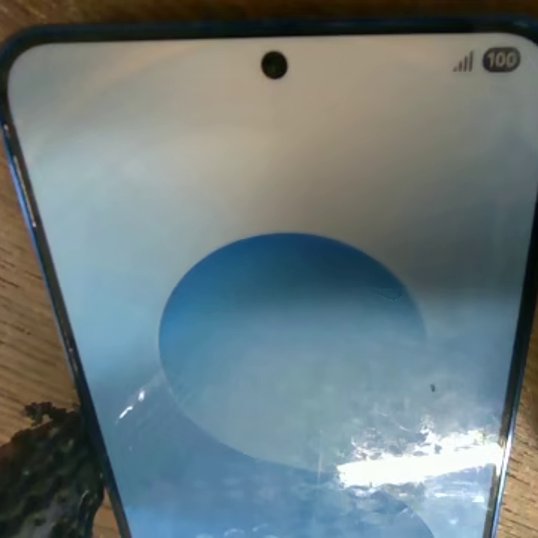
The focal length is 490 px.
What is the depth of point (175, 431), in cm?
8.7
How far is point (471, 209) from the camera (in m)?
0.070
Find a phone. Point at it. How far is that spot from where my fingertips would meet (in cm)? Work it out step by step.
Where the fingertips would meet: at (336, 441), depth ≈ 9.5 cm
Phone: at (284, 174), depth ≈ 6.8 cm
Ahead = object depth − fingertip depth = 6.8 − 9.5 = -2.7 cm
Right of the fingertips ≈ -0.7 cm
Down from the fingertips ≈ -4.7 cm
Total distance = √(ahead² + right² + down²) = √((-2.7)² + (-0.7)² + (-4.7)²) = 5.5 cm
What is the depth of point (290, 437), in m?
0.087
